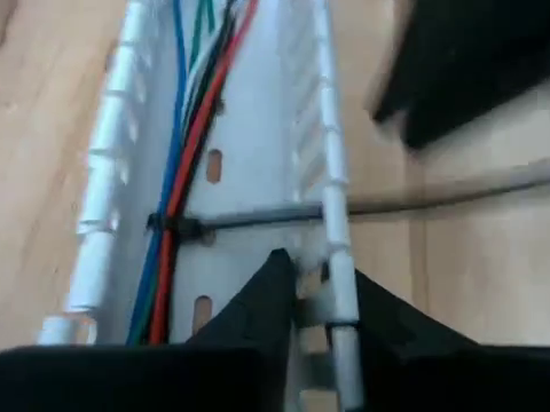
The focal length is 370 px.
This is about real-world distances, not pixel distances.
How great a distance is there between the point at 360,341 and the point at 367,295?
0.033 ft

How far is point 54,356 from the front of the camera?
0.034m

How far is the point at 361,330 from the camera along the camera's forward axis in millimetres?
71

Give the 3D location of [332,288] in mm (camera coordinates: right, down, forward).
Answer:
(12, 18, 79)

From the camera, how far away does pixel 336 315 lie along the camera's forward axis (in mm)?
74

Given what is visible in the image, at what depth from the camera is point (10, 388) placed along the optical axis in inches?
1.38

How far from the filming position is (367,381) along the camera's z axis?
0.070 metres

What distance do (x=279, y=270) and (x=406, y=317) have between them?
0.034 meters

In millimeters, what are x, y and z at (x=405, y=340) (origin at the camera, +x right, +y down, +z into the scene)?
(21, 22, 60)

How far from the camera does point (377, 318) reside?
69mm

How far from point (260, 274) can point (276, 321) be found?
23mm

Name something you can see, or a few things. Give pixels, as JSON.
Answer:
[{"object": "dark stiff ziptie", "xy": [248, 215]}, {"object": "white slotted plastic channel", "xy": [111, 136]}, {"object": "cables", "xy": [171, 172]}]

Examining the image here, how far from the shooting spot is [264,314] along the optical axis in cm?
6.9

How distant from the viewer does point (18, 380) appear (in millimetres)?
35
